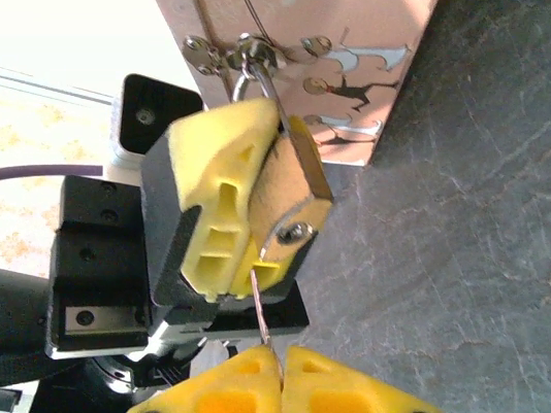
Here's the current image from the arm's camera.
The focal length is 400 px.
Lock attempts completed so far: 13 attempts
Q1. Estimate how far from the lens the small brass padlock located at (293, 178) is. Answer in cm. Roughly is fine. Just the number.
A1. 11

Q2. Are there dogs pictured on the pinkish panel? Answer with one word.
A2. Yes

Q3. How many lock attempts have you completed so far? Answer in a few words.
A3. 13 attempts

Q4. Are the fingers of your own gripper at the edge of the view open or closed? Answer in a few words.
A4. Closed, or nearly so

Q5. distance from camera to the silver keyway located at (297, 231)? Answer in cm. Roughly is fine. Just the number.
A5. 12

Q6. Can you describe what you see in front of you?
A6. A second gripper with black parts and yellow ribbed fingers is holding a small brass padlock, whose shackle goes through metal hardware on a pinkish panel decorated with dogs. My own yellow fingertips are at the bottom, with a thin metal piece running from them to the lock. A dark grey, veined surface lies to the right.

